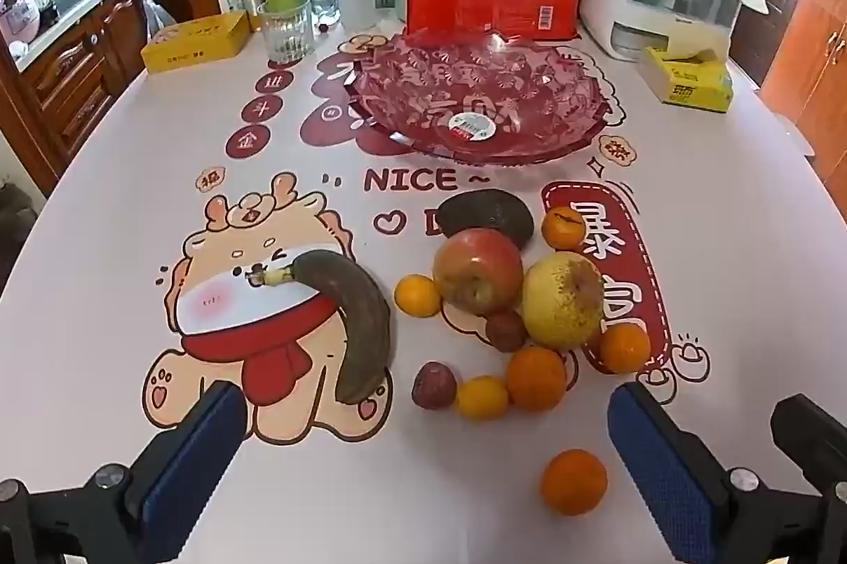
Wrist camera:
The camera sees the apple at (x=477, y=267) at a depth of 295 millimeters.
The apple at (x=477, y=267) is approximately 63 millimeters in width.
The vector from the yellow tissue box at (x=205, y=39) to the apple at (x=477, y=267) has a length of 595 millimeters.
